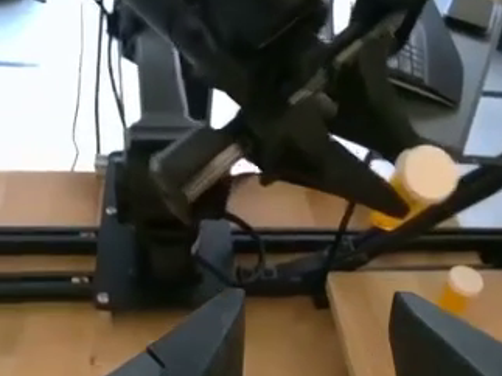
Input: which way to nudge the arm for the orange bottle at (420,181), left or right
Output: Right.
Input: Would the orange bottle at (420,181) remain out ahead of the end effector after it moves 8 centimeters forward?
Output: Yes.
